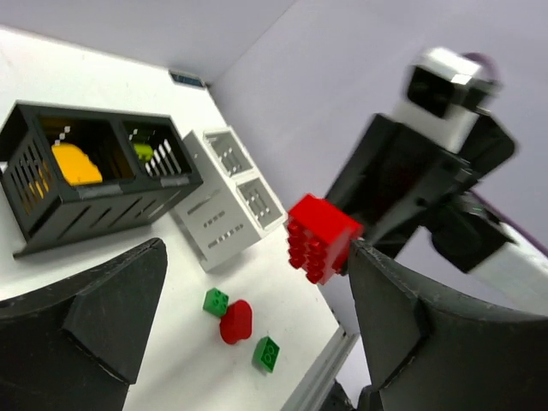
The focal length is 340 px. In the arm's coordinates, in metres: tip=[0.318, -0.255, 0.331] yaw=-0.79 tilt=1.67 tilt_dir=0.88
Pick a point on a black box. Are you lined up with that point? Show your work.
Black box: pixel (57, 213)
Going straight down, the gripper lands at: (5, 405)
Error right in the image ≈ -0.059 m (measured in the arm's xy plane; from this camera angle, the point appears right of the landing spot)
Error up in the image ≈ 0.121 m
Image right, in the arm's axes = (cos(yaw), sin(yaw)) = (cos(-0.79), sin(-0.79)) = (0.704, -0.710)
Image up, in the arm's axes = (-sin(yaw), cos(yaw)) = (0.710, 0.704)
Move = error right × image right + error up × image up = -0.059 × (0.704, -0.710) + 0.121 × (0.710, 0.704) = (0.044, 0.127) m
New position = tip + move = (0.318, -0.255) + (0.044, 0.127) = (0.362, -0.128) m
Length of the move = √(0.044² + 0.127²) = 0.134 m
Lined up (within 0.02 m)? 0.134 ≥ 0.02, so no
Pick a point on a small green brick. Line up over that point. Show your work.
Small green brick: pixel (216, 303)
Going straight down, the gripper lands at: (5, 405)
Error right in the image ≈ 0.196 m
Error up in the image ≈ 0.179 m
Image right, in the arm's axes = (cos(yaw), sin(yaw)) = (cos(-0.79), sin(-0.79)) = (0.704, -0.710)
Image up, in the arm's axes = (-sin(yaw), cos(yaw)) = (0.710, 0.704)
Move = error right × image right + error up × image up = 0.196 × (0.704, -0.710) + 0.179 × (0.710, 0.704) = (0.265, -0.013) m
New position = tip + move = (0.318, -0.255) + (0.265, -0.013) = (0.583, -0.268) m
Length of the move = √(0.265² + (-0.013)²) = 0.265 m
Lined up before moving (within 0.02 m)? 0.265 ≥ 0.02, so no
